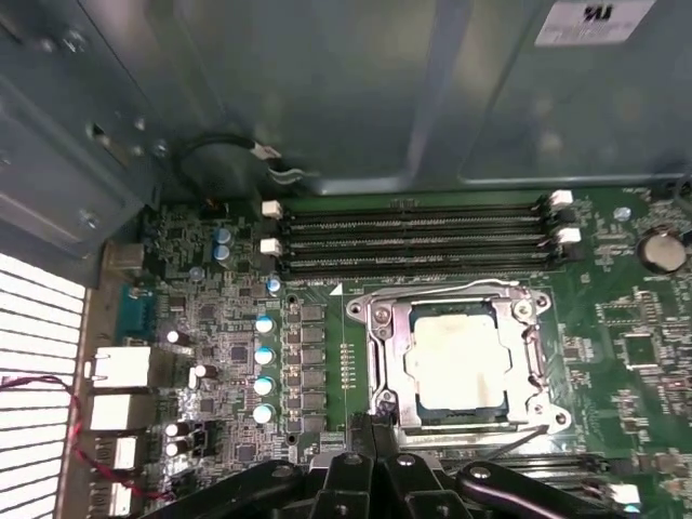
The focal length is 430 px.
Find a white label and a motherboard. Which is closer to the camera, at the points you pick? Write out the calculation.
White label: at (573, 22), depth ≈ 13.2 cm
Motherboard: at (282, 303), depth ≈ 22.1 cm
Comparison: 13.2 < 22.1
Closer: white label
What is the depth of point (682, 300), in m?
0.219
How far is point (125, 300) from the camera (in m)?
0.211
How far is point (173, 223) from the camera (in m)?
0.235
